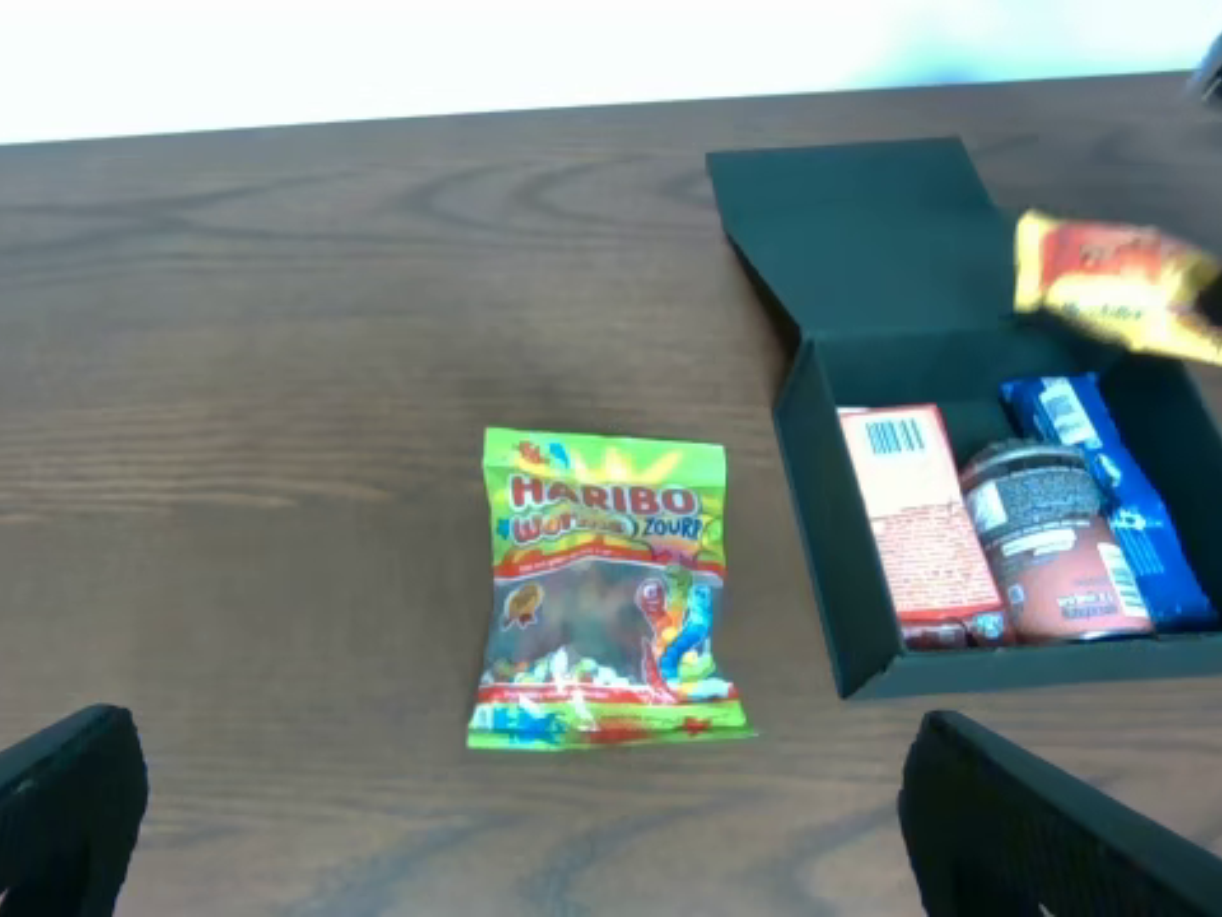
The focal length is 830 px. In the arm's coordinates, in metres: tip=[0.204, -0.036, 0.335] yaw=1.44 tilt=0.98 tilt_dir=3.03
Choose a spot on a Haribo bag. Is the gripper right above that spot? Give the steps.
Haribo bag: at (602, 676)
Spot straight below the gripper: (527, 894)
Offset right in the image ~ 0.038 m
Offset up in the image ~ 0.096 m
Image right, in the arm's axes = (cos(yaw), sin(yaw)) = (cos(1.44), sin(1.44)) = (0.130, 0.991)
Image up, in the arm's axes = (-sin(yaw), cos(yaw)) = (-0.991, 0.130)
Move = offset right * image right + offset up * image up = 0.038 * (0.130, 0.991) + 0.096 * (-0.991, 0.130) = (-0.090, 0.050) m
New position = tip + move = (0.204, -0.036) + (-0.090, 0.050) = (0.114, 0.014) m
Distance to move = sqrt((-0.090)**2 + 0.050**2) = 0.103 m
Lined up (within 0.02 m)? 0.103 >= 0.02, so no
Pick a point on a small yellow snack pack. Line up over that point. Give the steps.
Small yellow snack pack: at (1111, 276)
Spot straight below the gripper: (527, 894)
Offset right in the image ~ 0.269 m
Offset up in the image ~ 0.242 m
Image right, in the arm's axes = (cos(yaw), sin(yaw)) = (cos(1.44), sin(1.44)) = (0.130, 0.991)
Image up, in the arm's axes = (-sin(yaw), cos(yaw)) = (-0.991, 0.130)
Move = offset right * image right + offset up * image up = 0.269 * (0.130, 0.991) + 0.242 * (-0.991, 0.130) = (-0.205, 0.298) m
New position = tip + move = (0.204, -0.036) + (-0.205, 0.298) = (-0.001, 0.262) m
Distance to move = sqrt((-0.205)**2 + 0.298**2) = 0.362 m
Lined up before moving (within 0.02 m)? 0.362 >= 0.02, so no
